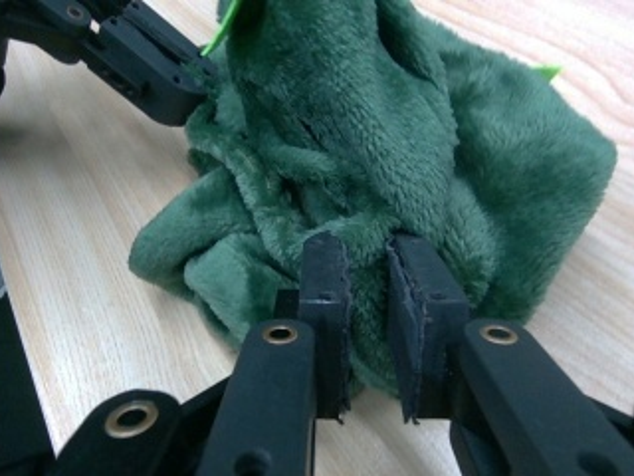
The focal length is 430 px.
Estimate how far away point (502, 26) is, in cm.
21.4
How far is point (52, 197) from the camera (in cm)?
21.1
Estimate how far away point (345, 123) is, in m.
0.100
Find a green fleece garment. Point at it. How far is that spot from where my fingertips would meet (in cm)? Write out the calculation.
Where the fingertips would meet: pixel (360, 262), depth: about 11.2 cm
Green fleece garment: pixel (375, 129), depth: about 9.2 cm
Forward = object depth - fingertip depth = 9.2 - 11.2 = -2.0 cm
Right of the fingertips: about 0.2 cm
Down from the fingertips: about -3.0 cm
Distance = sqrt(forward^2 + right^2 + down^2) = sqrt((-2.0)^2 + 0.2^2 + (-3.0)^2) = 3.6 cm
